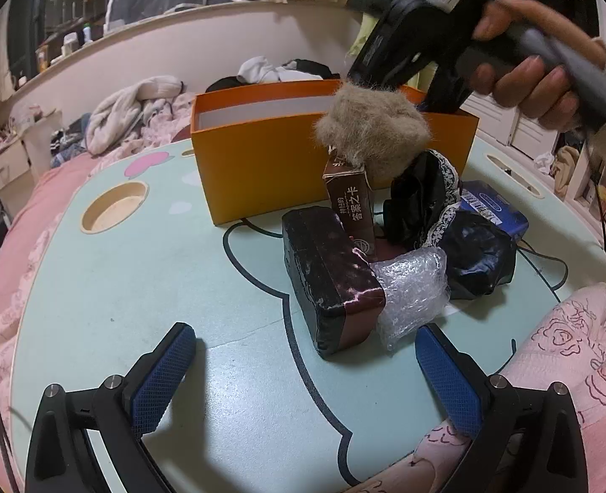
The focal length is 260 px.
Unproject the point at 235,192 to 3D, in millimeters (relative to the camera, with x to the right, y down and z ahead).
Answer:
(-43, -34, 159)

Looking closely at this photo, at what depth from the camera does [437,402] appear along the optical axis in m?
0.087

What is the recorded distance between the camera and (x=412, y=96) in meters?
0.244

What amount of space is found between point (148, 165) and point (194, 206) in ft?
0.392

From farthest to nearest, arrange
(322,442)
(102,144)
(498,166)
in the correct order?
(102,144) > (498,166) > (322,442)

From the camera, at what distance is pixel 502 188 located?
0.218 m

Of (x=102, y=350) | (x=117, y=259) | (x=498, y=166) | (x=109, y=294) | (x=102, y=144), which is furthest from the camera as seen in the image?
(x=102, y=144)

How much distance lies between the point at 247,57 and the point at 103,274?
54.07 inches

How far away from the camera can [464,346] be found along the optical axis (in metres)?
0.105

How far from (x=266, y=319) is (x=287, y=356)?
0.022 metres

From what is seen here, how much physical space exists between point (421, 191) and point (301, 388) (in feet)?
0.351

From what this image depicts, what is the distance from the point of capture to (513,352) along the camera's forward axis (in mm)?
97

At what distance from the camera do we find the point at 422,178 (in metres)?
0.117

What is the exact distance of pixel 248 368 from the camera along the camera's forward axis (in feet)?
0.339

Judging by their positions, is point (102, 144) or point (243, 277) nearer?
point (243, 277)

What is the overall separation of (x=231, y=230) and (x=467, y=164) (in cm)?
27.1

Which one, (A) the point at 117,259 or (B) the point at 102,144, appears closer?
(A) the point at 117,259

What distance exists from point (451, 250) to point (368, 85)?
0.429ft

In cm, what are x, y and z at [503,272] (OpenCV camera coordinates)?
(9.9, 1.2, 10.1)

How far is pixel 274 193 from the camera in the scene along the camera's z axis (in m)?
0.170

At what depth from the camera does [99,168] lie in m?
0.450

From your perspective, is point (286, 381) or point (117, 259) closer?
point (286, 381)

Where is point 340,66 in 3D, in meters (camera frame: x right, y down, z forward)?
(0.212, -1.046, 1.235)
